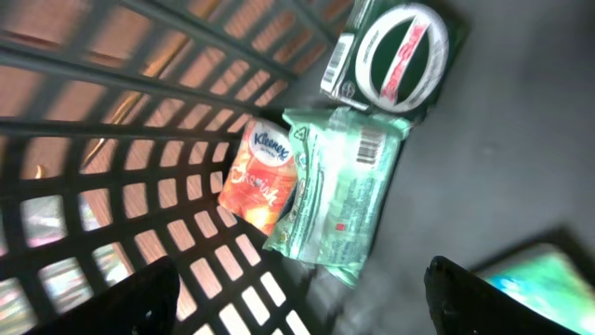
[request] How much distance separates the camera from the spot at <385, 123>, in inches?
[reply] 7.6 inches
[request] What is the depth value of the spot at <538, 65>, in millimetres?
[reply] 178 millimetres
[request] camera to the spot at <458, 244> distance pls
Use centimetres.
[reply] 20.2 centimetres
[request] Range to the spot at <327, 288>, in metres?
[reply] 0.241 metres
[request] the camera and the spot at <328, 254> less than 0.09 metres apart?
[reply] no
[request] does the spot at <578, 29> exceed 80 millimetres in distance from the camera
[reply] yes
